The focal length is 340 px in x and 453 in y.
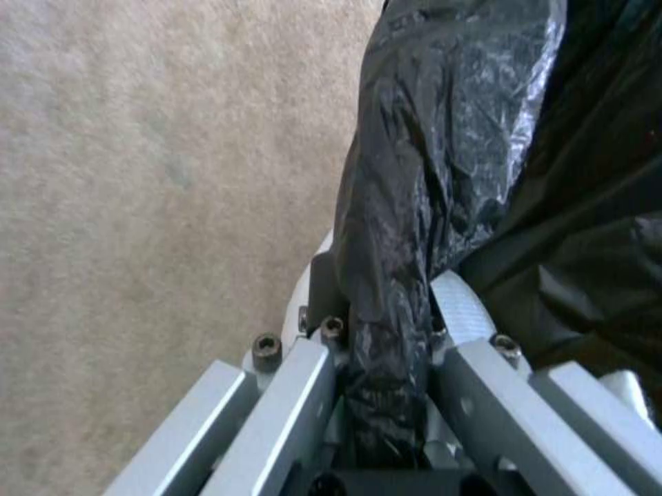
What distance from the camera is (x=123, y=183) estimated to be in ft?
1.108

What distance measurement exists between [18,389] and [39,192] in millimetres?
129

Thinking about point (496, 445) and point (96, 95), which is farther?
point (96, 95)

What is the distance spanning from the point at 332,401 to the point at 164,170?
33.4 centimetres

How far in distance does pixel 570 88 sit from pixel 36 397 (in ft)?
1.390

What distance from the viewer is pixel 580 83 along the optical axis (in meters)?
0.173

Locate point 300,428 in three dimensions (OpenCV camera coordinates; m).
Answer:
(-0.007, 0.030, 0.074)

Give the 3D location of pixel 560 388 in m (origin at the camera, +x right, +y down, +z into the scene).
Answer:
(0.051, 0.023, 0.074)

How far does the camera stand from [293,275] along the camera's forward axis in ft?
1.376

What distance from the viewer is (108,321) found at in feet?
1.039

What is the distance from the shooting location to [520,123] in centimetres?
9.9

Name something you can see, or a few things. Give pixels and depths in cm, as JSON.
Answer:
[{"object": "bag", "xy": [400, 206], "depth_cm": 9.4}]

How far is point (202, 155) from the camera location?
15.03 inches

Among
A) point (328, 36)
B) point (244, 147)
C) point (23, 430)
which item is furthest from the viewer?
point (328, 36)

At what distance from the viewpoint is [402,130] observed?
98 mm

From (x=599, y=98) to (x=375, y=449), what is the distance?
182 mm

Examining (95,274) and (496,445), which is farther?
(95,274)

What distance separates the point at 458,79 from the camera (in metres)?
0.096
